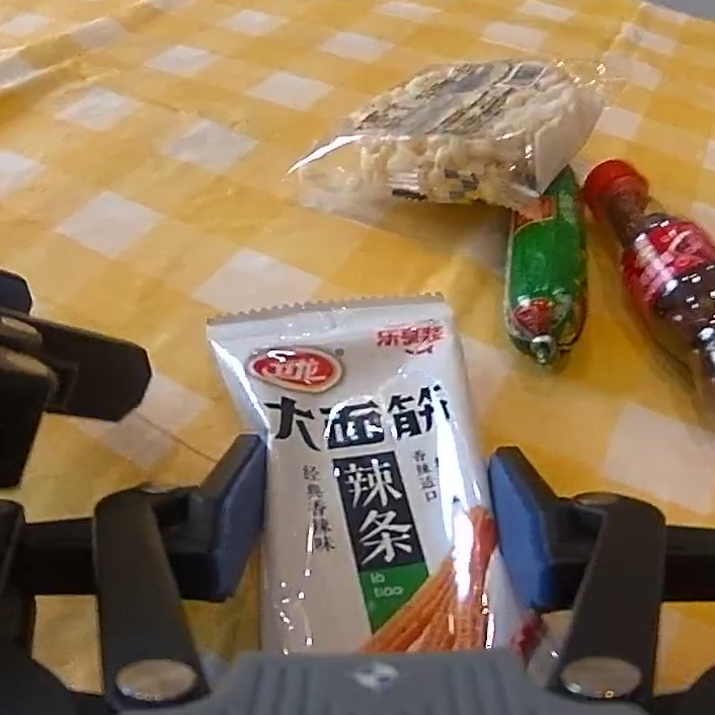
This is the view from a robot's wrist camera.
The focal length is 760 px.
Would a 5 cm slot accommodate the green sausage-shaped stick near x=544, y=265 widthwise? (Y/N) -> Y
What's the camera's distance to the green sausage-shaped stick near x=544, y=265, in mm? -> 205
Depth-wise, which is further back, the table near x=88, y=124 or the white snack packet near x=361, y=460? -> table
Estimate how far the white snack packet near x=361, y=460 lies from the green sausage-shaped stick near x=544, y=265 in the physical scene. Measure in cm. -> 9.1
